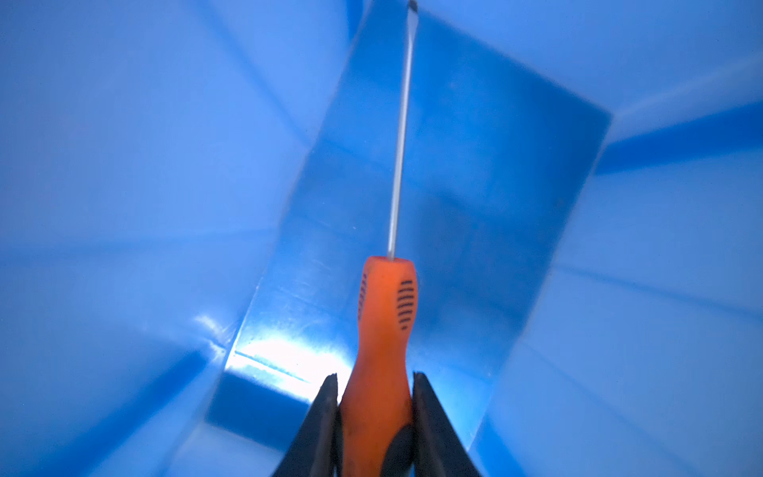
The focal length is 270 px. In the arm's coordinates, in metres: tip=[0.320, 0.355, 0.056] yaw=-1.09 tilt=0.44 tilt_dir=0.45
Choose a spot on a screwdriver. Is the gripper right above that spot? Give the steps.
Screwdriver: pixel (374, 449)
Going straight down, the gripper lands at: (372, 388)
Offset right in the image ~ 0.000 m
Offset up in the image ~ 0.002 m
Image right, in the arm's axes = (cos(yaw), sin(yaw)) = (cos(-1.09), sin(-1.09)) = (0.462, -0.887)
Image up, in the arm's axes = (-sin(yaw), cos(yaw)) = (0.887, 0.462)
Move = offset right * image right + offset up * image up = 0.000 * (0.462, -0.887) + 0.002 * (0.887, 0.462) = (0.002, 0.001) m
Goal = tip + move = (0.320, 0.355) + (0.002, 0.001) = (0.322, 0.356) m
Distance to move = sqrt(0.002**2 + 0.001**2) = 0.002 m
Lined up (within 0.02 m)? 0.002 < 0.02, so yes
